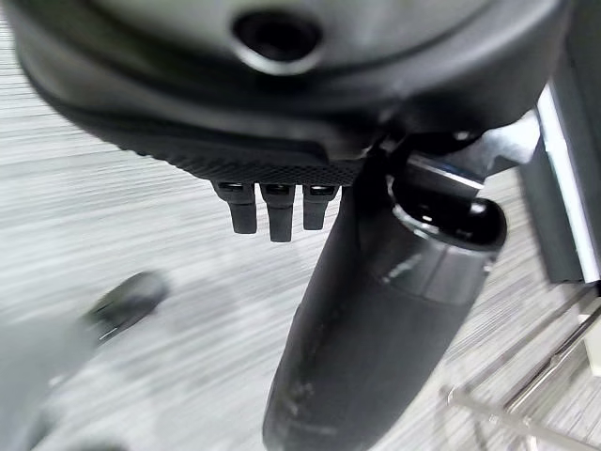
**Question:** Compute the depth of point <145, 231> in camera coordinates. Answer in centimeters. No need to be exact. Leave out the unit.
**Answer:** 50

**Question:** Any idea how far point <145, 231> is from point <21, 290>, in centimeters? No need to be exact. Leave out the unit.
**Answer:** 19

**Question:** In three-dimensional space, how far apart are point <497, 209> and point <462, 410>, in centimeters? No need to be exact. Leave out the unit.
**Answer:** 95

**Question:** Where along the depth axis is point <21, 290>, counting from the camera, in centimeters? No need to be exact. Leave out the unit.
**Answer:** 43

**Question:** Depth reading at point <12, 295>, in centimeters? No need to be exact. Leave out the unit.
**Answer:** 43

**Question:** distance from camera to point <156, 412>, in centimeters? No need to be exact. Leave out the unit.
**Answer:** 49

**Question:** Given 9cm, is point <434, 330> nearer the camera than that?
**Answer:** yes

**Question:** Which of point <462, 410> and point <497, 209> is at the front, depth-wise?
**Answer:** point <497, 209>

